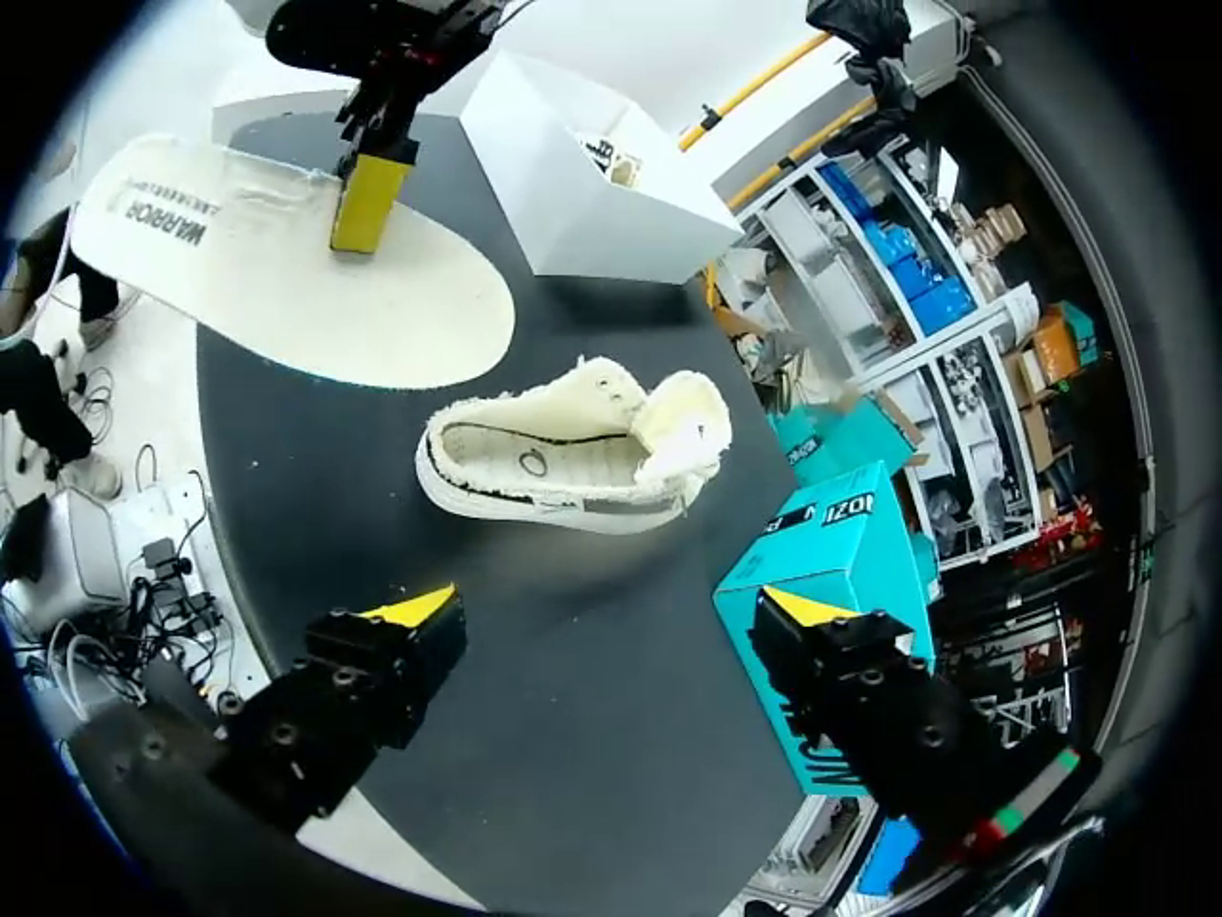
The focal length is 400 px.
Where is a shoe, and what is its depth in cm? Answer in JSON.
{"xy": [573, 449], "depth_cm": 34.8}
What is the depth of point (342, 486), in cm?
22.9
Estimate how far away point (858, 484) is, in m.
0.446
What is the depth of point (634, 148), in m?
0.567
